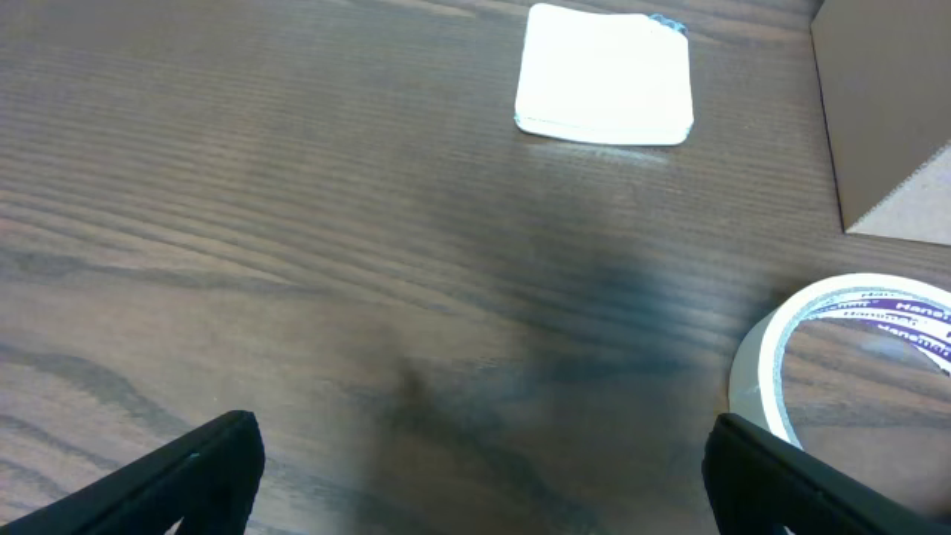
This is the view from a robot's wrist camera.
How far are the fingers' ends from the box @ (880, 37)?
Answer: approx. 22.8 centimeters
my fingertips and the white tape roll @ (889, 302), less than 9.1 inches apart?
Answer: yes
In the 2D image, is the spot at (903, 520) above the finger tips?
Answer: no
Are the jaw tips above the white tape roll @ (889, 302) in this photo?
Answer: no
